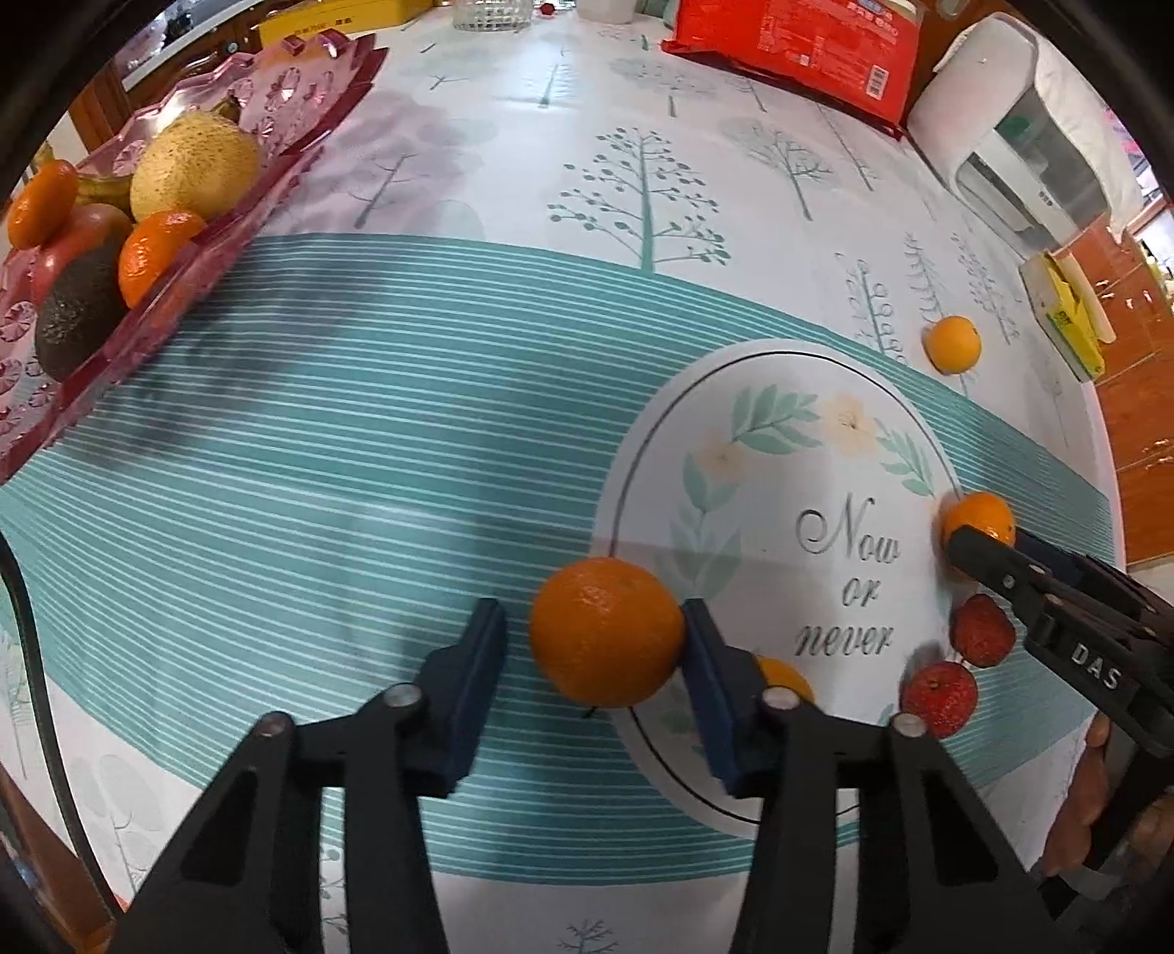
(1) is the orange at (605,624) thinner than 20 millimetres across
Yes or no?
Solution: no
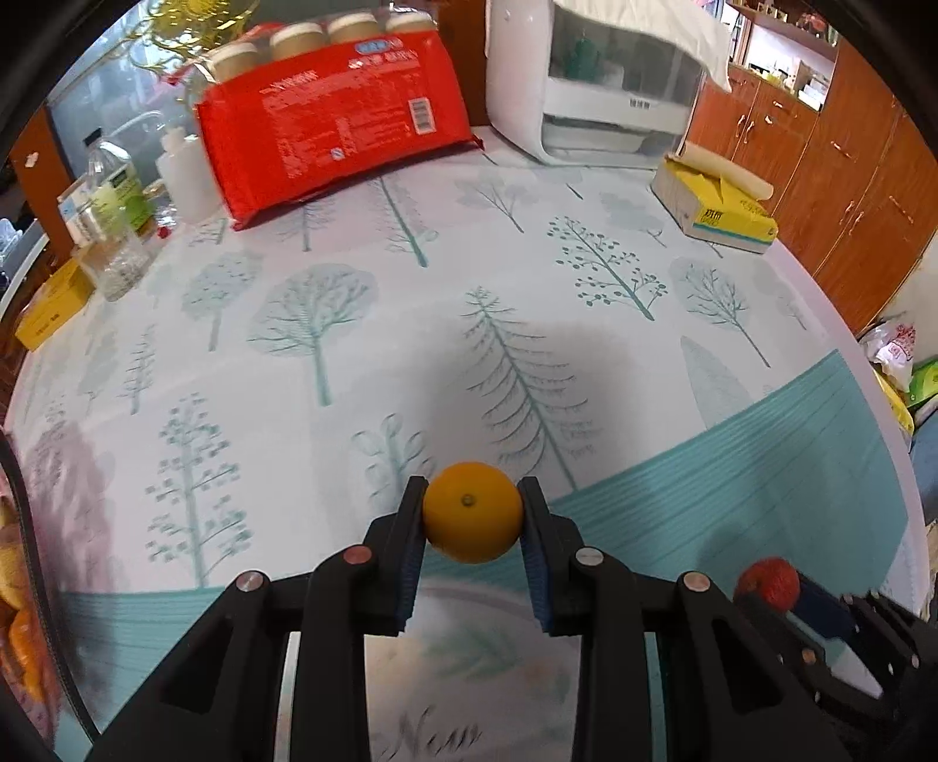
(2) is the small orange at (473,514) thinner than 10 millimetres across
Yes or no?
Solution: no
